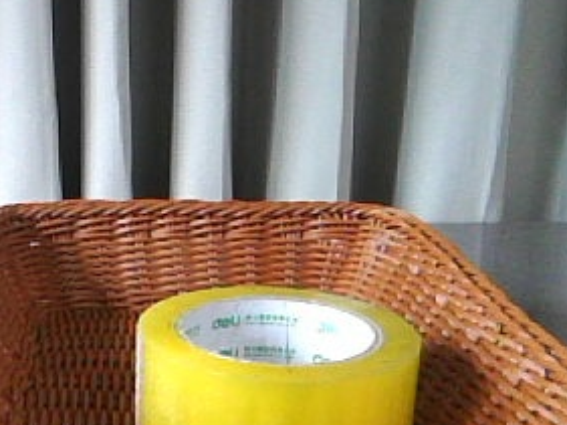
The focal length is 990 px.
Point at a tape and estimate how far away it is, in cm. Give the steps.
Position in the image: (281, 387)
Opposite edges: (136, 389), (414, 389)
Size in pixels = 414 - 136 = 278 px
Physical size ≈ 10.5 cm
Distance from the camera = focal length × physical size / size in pixels = 990 × 10.5 / 278 = 37.4 cm
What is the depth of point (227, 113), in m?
0.772
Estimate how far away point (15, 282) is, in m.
0.533
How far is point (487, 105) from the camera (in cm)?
75.9
